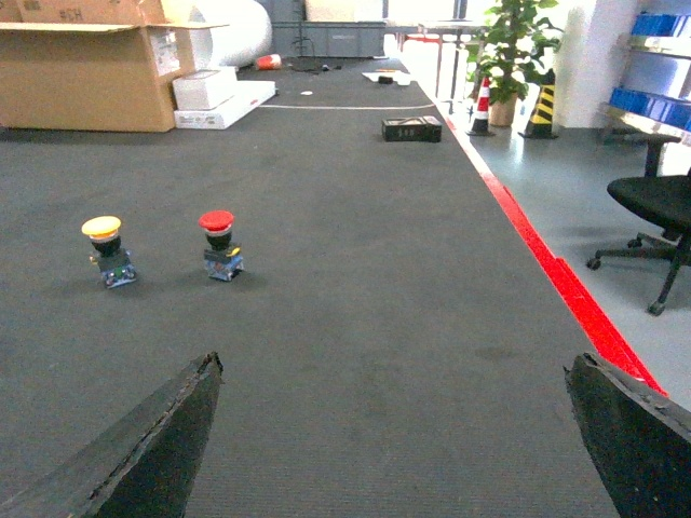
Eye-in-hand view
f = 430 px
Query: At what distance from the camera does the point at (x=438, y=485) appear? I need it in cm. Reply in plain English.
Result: Its depth is about 31.1 centimeters.
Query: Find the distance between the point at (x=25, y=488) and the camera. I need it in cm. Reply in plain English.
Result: 30.7 centimeters from the camera.
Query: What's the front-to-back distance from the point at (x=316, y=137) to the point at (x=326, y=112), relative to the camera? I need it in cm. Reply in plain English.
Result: By about 25.1 centimeters.
